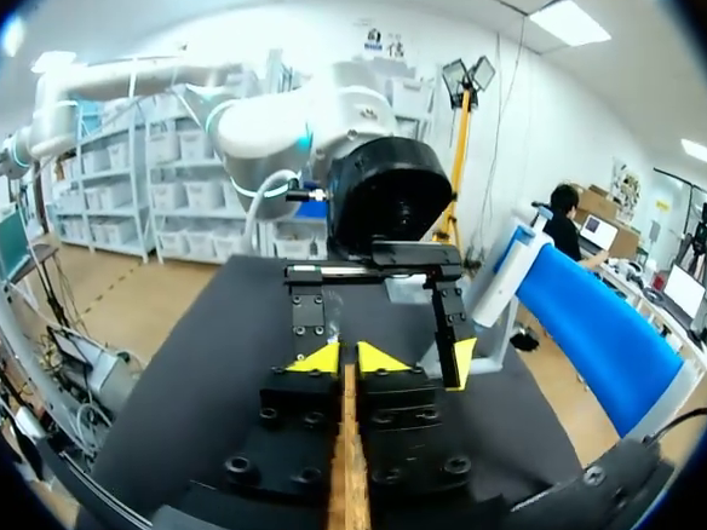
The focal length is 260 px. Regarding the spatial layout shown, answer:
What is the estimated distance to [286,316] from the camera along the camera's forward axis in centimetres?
49.8

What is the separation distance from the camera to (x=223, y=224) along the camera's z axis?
81.85 inches

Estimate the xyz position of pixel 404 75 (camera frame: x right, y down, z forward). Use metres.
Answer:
(0.466, -1.672, 1.781)

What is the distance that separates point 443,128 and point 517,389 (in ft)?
7.428

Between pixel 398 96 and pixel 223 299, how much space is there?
1.691m

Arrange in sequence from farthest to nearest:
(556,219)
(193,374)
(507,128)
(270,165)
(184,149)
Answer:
(507,128)
(184,149)
(556,219)
(193,374)
(270,165)

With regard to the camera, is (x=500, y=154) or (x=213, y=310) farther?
(x=500, y=154)

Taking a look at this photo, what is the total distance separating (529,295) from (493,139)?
98.32 inches

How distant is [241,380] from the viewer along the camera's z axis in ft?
1.118

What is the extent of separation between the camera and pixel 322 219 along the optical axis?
5.934 ft

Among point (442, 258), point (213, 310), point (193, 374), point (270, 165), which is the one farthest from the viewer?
point (213, 310)

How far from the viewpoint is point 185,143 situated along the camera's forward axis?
1549 millimetres

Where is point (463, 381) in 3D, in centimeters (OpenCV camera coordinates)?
(7.6, 8.2, 15.2)

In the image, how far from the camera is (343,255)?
0.599 feet

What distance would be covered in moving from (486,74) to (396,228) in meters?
1.819

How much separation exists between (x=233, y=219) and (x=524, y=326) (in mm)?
2675

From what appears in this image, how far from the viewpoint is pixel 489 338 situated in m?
0.474

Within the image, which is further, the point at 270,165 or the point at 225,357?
the point at 225,357

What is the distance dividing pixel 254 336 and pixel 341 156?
14.27 inches

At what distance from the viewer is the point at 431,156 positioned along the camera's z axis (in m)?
0.134

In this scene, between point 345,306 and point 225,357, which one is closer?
point 225,357

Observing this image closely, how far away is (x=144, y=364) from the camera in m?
1.021

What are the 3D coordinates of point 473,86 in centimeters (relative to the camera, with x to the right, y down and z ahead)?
(82.8, -119.7, 127.8)
